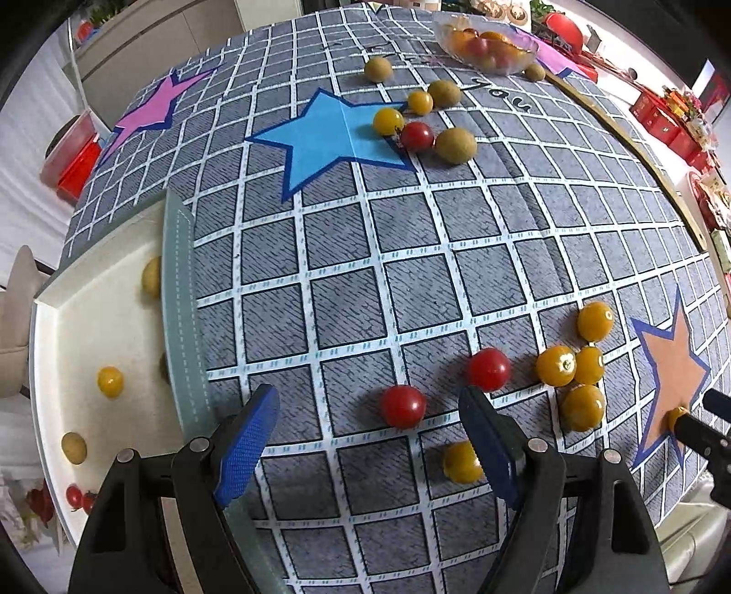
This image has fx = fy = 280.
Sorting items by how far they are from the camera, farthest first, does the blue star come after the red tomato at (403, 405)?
No.
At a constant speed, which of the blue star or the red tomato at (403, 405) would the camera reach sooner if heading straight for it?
The red tomato.
